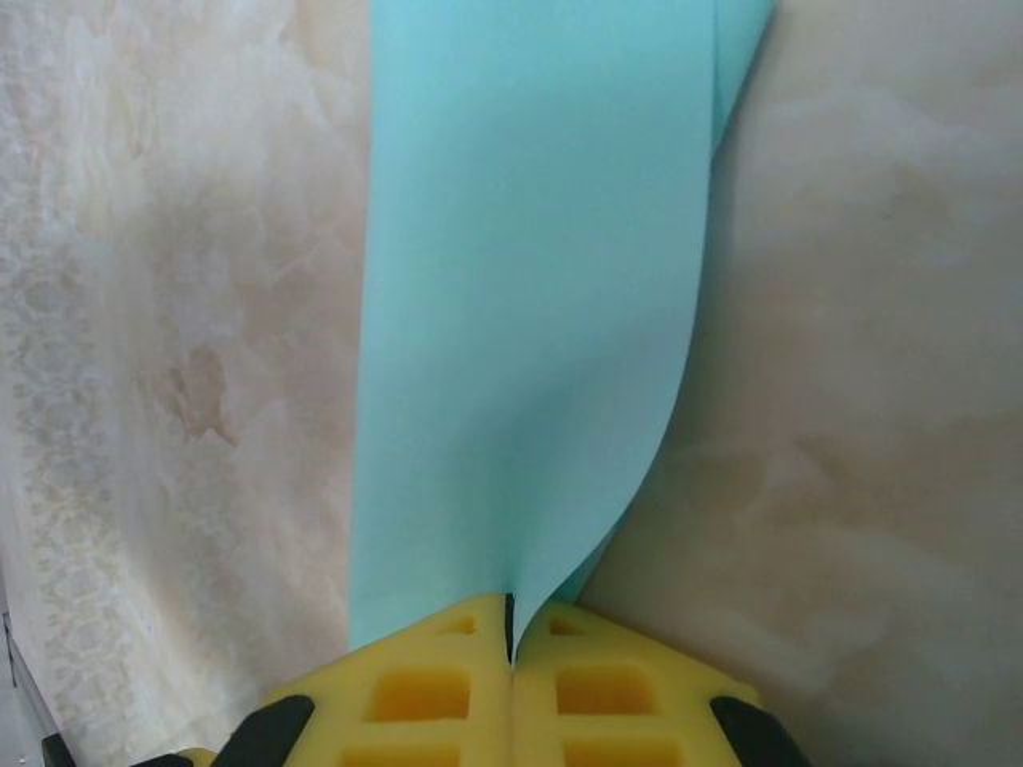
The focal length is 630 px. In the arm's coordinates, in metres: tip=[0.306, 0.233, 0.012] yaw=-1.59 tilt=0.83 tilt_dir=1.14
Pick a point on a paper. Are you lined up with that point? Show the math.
Paper: pixel (528, 288)
Where the gripper would land, going straight down: (528, 621)
Gap right in the picture ~ 0.004 m
Gap up in the picture ~ 0.049 m
Picture right, in the arm's axes = (cos(yaw), sin(yaw)) = (cos(-1.59), sin(-1.59)) = (-0.019, -1.000)
Picture up, in the arm's axes = (-sin(yaw), cos(yaw)) = (1.000, -0.019)
Move = gap right * picture right + gap up * picture up = 0.004 * (-0.019, -1.000) + 0.049 * (1.000, -0.019) = (0.049, -0.005) m
New position = tip + move = (0.306, 0.233) + (0.049, -0.005) = (0.355, 0.228) m
Length of the move = sqrt(0.049**2 + (-0.005)**2) = 0.049 m
Lined up (within 0.02 m)? 0.049 >= 0.02, so no
